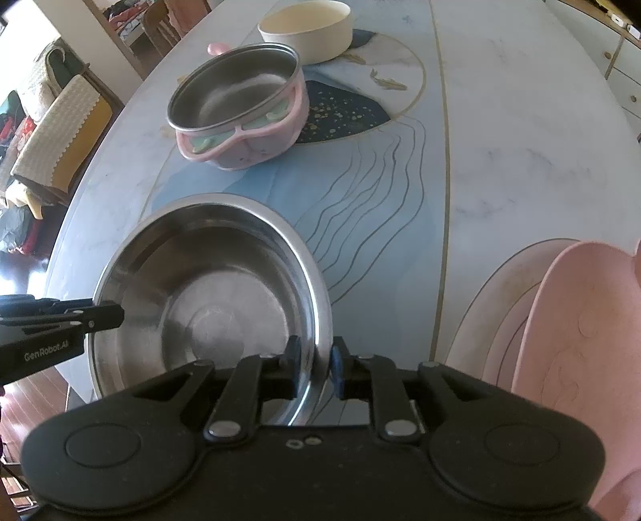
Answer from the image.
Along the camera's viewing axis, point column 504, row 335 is 15.9 cm out.
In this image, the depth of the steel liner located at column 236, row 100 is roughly 26.1 cm.
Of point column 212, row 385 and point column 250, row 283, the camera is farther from point column 250, row 283.
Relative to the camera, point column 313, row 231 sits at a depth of 23.3 cm.
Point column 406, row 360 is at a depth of 19.0 cm.
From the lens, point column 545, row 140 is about 21.6 cm away.
